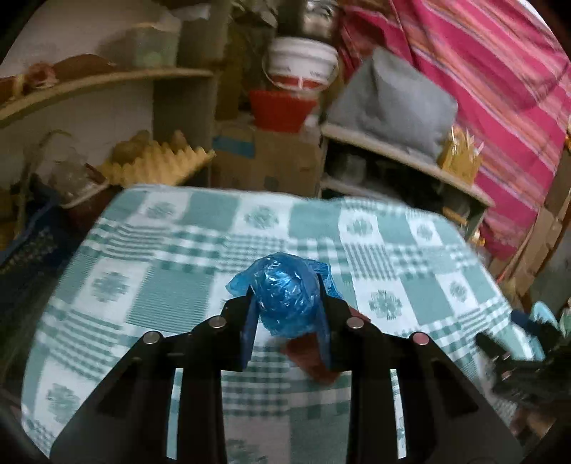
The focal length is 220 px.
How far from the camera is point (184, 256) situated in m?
0.238

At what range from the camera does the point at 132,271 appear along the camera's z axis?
0.202m

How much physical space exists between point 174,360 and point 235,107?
2.825 ft

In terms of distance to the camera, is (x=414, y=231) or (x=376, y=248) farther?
(x=414, y=231)

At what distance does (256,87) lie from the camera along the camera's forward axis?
2.583ft

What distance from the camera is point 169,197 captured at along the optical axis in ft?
1.046

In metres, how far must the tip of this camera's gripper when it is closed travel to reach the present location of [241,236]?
0.167

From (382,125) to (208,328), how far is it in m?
0.865

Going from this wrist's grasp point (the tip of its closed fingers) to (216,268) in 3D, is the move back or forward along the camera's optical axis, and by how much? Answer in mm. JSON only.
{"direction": "forward", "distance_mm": 104}

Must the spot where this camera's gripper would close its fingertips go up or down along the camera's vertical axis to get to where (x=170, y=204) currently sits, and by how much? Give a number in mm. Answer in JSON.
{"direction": "up", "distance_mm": 70}

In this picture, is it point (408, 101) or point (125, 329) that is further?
point (408, 101)

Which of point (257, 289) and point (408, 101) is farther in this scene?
point (408, 101)

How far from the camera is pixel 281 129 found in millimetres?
663

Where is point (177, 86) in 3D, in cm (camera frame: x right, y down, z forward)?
(-34.8, -45.3, 54.1)

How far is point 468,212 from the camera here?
0.687 metres

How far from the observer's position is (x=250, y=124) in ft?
2.202

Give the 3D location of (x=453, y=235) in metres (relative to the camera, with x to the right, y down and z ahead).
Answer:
(0.377, 0.017, 0.392)

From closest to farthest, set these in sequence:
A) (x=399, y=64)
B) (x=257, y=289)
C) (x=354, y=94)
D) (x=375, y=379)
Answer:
(x=375, y=379) → (x=257, y=289) → (x=399, y=64) → (x=354, y=94)

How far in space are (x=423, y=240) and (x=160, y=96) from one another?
86.4 cm

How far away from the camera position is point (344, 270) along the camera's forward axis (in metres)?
0.265

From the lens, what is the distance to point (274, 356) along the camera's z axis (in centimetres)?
16.7

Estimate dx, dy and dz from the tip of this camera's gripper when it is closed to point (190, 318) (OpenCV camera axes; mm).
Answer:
(-88, 50, 49)

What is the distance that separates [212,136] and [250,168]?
0.162m

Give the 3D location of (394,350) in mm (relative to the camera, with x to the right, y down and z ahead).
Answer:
(39, 44, 63)

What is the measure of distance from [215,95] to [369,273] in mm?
624

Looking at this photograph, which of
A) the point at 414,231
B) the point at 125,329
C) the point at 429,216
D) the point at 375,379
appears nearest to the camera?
the point at 375,379

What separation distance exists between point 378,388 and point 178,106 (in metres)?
0.783
